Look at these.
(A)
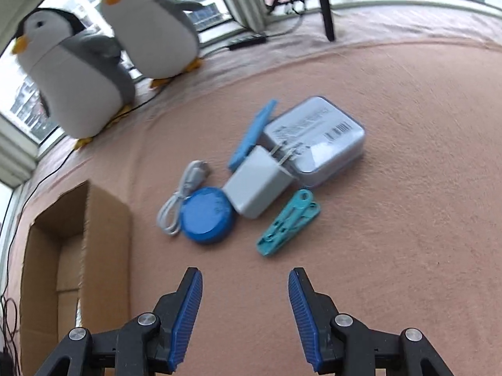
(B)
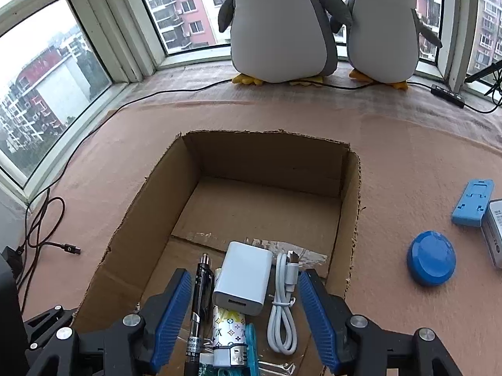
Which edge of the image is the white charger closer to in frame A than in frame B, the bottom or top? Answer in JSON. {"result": "top"}
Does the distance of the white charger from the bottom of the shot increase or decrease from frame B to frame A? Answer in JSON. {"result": "increase"}
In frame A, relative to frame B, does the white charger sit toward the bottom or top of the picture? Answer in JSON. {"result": "top"}
